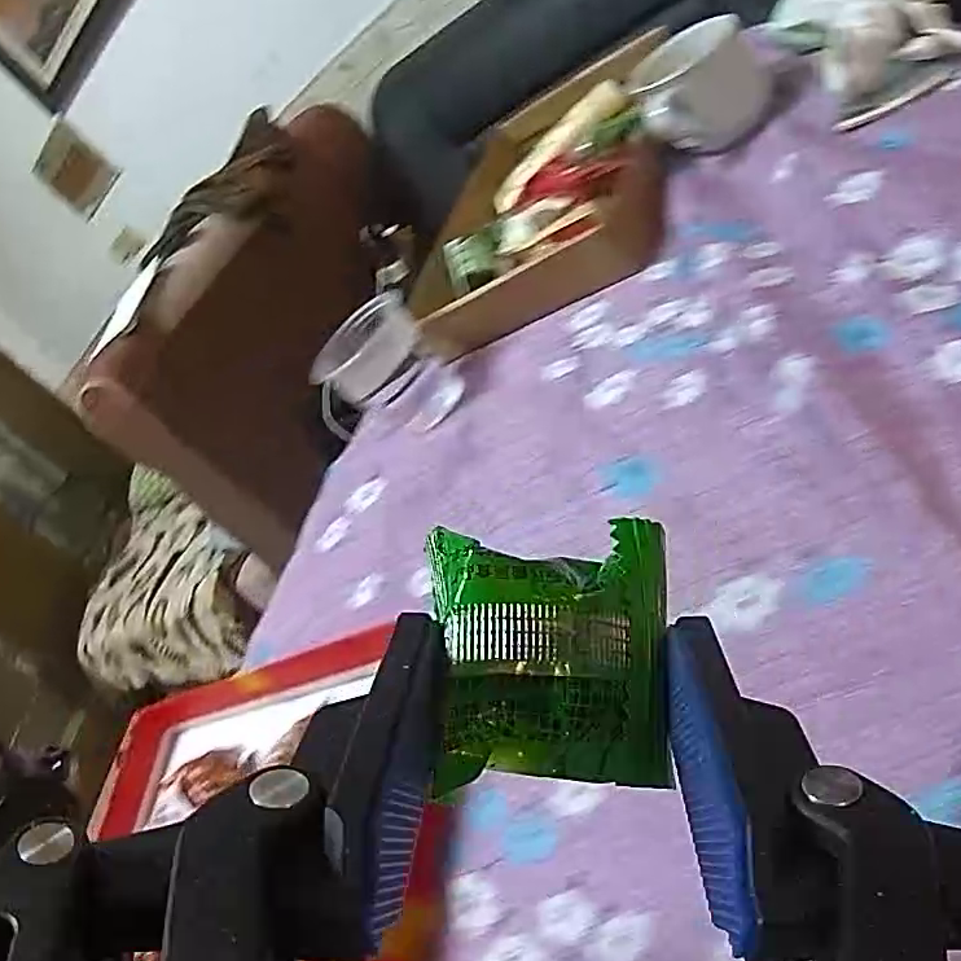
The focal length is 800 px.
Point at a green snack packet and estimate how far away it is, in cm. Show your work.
Pixel: (552, 641)
Edges: (546, 559), (552, 775)
Apparent size = √((552 − 546)² + (775 − 559)²) = 216 px
True size ≈ 3.3 cm
Distance = focal length × true size ÷ apparent size = 800 × 3.3 ÷ 216 = 12.2 cm
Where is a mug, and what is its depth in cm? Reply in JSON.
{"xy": [703, 92], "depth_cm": 45.4}
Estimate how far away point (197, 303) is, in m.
1.38
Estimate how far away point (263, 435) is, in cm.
143.8
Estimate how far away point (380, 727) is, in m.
0.09
